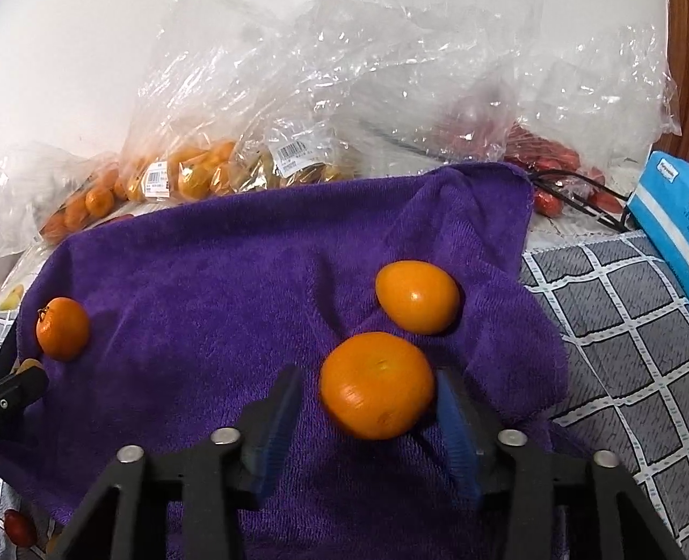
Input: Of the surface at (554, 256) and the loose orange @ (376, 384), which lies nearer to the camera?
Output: the loose orange @ (376, 384)
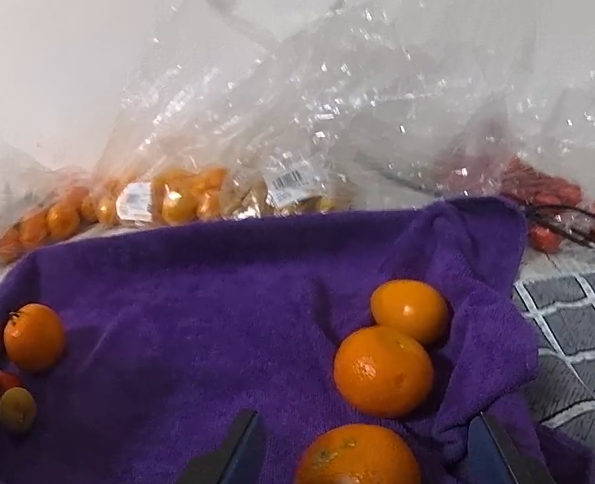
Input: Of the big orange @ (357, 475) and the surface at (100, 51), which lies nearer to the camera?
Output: the big orange @ (357, 475)
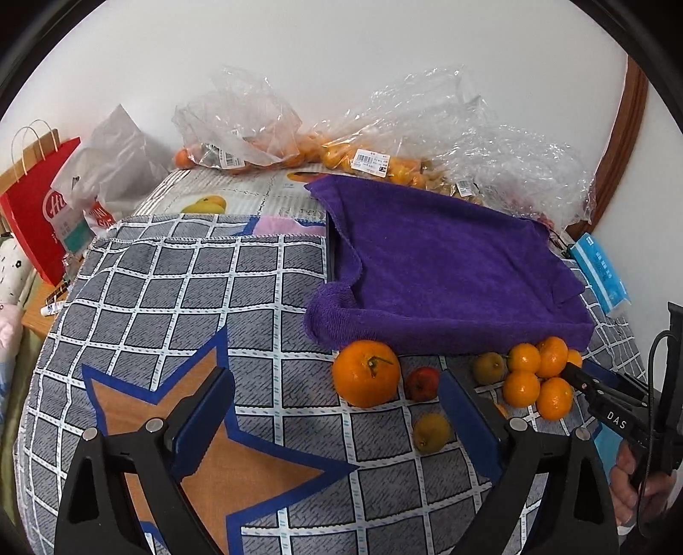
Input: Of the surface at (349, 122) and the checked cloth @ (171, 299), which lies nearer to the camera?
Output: the checked cloth @ (171, 299)
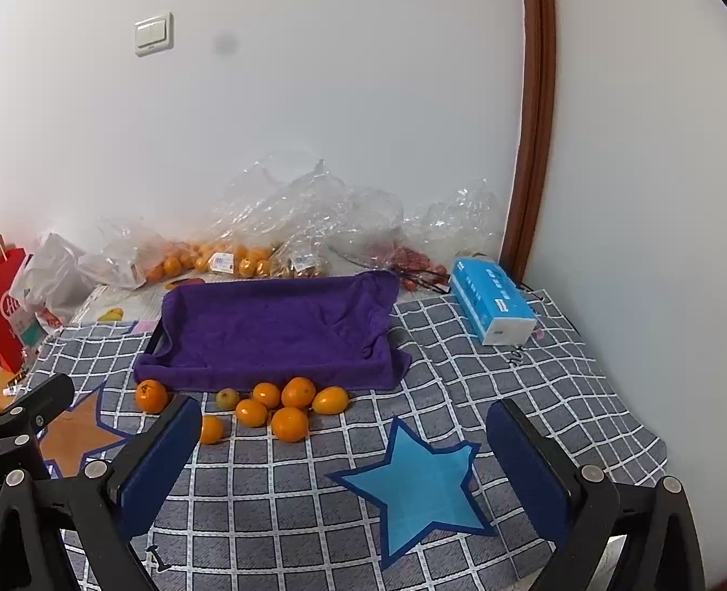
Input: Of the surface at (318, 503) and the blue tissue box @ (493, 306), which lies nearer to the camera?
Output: the surface at (318, 503)
